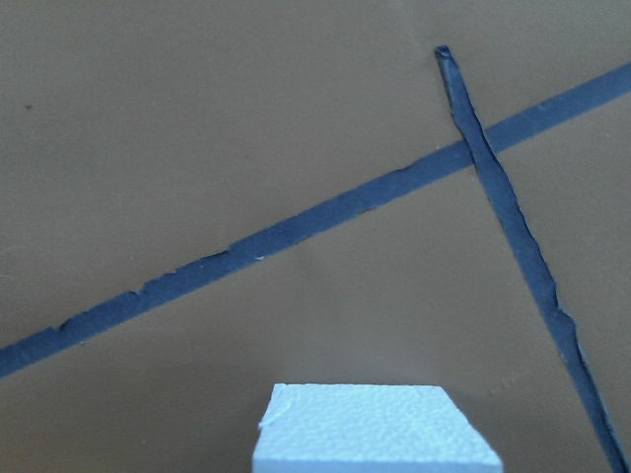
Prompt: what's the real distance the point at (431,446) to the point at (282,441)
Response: 3.7 centimeters

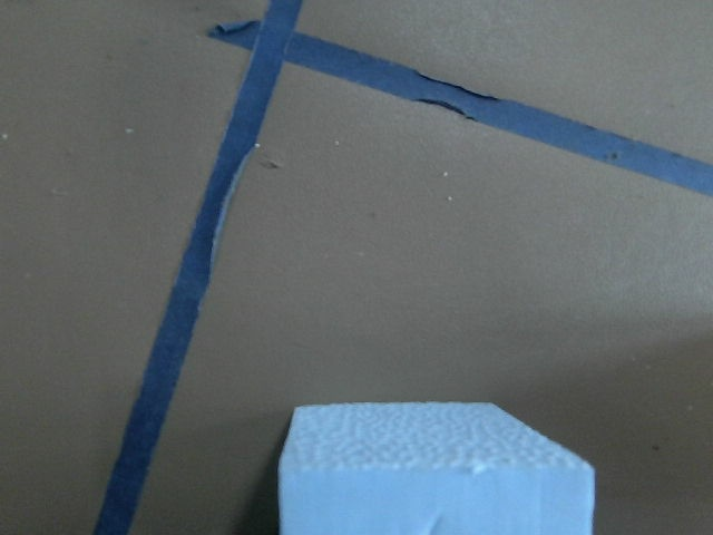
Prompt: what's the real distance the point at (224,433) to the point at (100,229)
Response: 7.0 centimeters

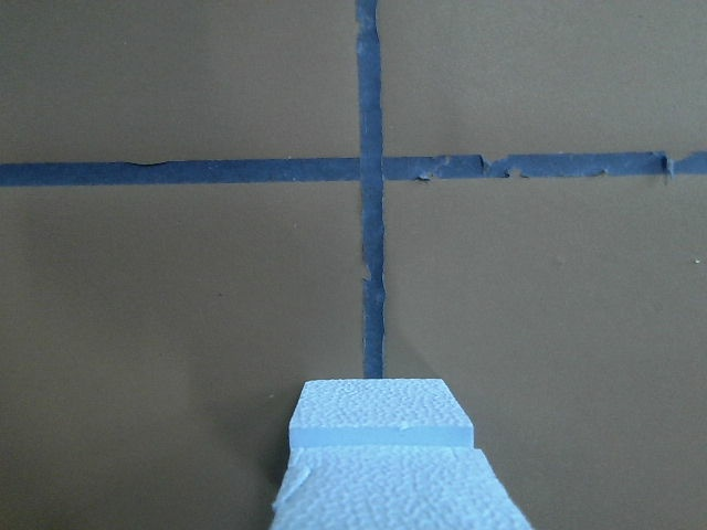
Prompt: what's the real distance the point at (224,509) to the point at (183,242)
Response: 11.9 centimeters

